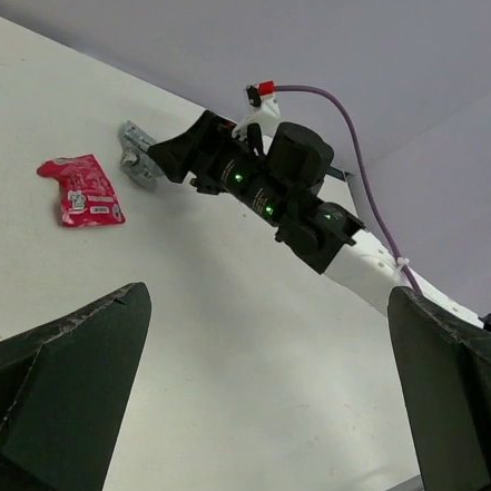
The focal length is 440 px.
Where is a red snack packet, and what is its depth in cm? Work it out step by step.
Pixel: (88, 200)
Endpoints: (64, 158), (96, 225)
Size in the image = sqrt((96 - 64)^2 + (225 - 158)^2) = 74 px
True size ≈ 9.3 cm
Distance from the camera = focal length * true size / size in the image = 440 * 9.3 / 74 = 55.3 cm
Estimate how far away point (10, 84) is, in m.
0.546
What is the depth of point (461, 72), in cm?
88.4
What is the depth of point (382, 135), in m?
1.031
